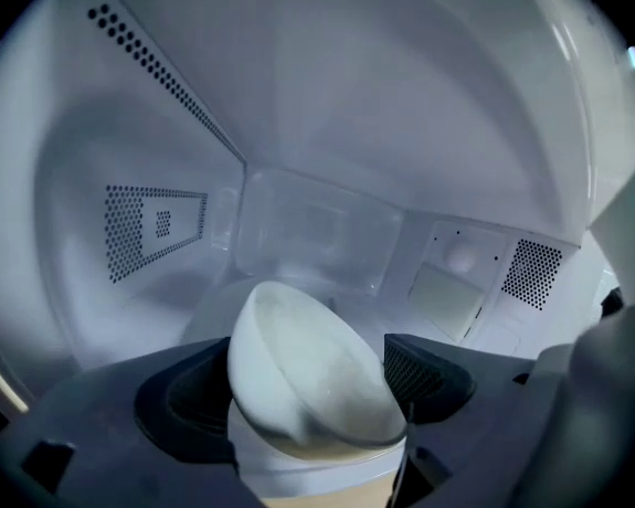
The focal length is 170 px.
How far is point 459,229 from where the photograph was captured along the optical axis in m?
0.190

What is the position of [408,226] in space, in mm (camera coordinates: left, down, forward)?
(-166, -50, 284)

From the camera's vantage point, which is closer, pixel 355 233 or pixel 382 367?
pixel 382 367

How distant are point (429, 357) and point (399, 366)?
0.020m

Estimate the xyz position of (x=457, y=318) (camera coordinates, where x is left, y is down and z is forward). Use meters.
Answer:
(-0.174, 0.079, 0.165)

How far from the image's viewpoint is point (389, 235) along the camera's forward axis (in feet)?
0.985

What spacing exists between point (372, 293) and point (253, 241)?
0.800 ft

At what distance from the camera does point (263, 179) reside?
0.233m

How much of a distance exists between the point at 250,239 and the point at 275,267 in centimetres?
6.1

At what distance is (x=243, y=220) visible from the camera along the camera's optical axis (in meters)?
0.240

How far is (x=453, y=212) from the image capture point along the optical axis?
0.203 m

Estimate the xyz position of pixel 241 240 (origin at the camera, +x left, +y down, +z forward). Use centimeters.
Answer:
(11.8, -2.2, 24.4)

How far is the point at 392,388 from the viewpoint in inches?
2.69

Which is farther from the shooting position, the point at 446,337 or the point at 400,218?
the point at 400,218

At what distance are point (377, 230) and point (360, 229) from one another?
0.109 ft

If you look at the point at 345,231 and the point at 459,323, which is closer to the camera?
the point at 459,323

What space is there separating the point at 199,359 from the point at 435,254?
287 mm

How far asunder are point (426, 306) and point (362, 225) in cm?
16.7

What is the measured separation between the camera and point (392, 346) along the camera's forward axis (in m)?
0.071

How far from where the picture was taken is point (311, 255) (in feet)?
0.914

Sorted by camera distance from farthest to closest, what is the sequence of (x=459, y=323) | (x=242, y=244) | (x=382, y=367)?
1. (x=242, y=244)
2. (x=459, y=323)
3. (x=382, y=367)

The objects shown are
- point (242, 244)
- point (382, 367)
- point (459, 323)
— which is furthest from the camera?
point (242, 244)

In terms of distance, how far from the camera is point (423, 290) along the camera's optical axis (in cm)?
23.2
